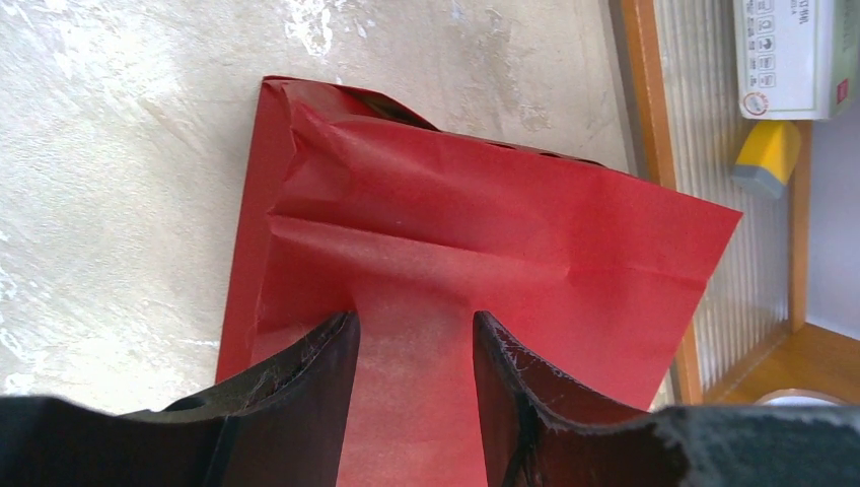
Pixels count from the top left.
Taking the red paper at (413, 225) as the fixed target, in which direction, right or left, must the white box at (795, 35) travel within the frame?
left

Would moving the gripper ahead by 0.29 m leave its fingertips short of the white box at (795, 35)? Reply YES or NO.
NO

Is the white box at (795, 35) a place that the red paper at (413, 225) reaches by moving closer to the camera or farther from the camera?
farther

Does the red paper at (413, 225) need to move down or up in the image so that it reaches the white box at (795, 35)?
up

